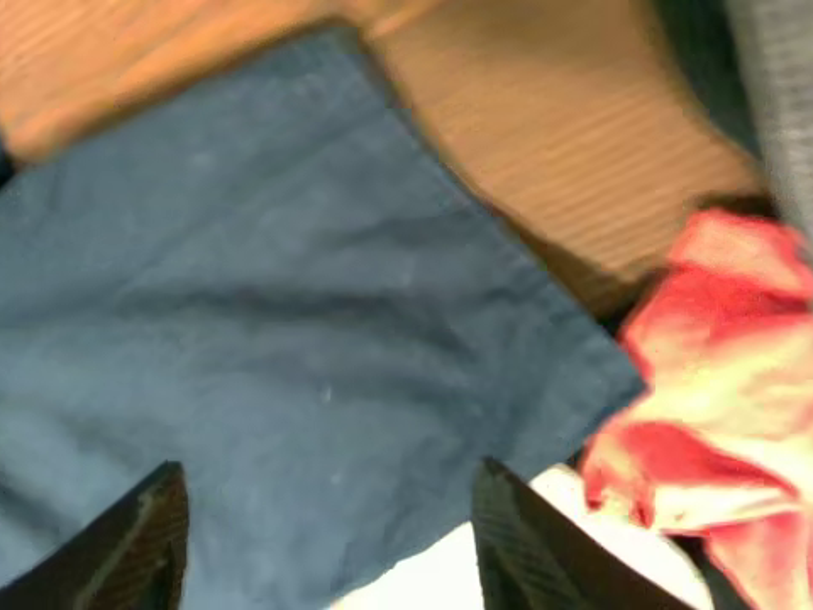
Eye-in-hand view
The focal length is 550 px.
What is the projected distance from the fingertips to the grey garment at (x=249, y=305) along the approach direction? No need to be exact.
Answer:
7 in from the fingertips.
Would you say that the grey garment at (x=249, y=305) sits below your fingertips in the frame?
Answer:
No.
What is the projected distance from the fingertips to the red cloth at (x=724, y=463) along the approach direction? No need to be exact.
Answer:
3 in from the fingertips.
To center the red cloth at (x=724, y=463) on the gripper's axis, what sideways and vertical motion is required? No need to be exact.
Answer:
Move the gripper 6 in right and 3 in down.
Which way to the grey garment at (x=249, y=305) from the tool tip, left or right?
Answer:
Looks like left.
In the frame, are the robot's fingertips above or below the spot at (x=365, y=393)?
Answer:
The robot's fingertips appear below the spot at (x=365, y=393) in the frame.
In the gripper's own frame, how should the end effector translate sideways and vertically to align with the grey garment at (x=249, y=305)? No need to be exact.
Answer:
You'd move 2 in left and 2 in down.
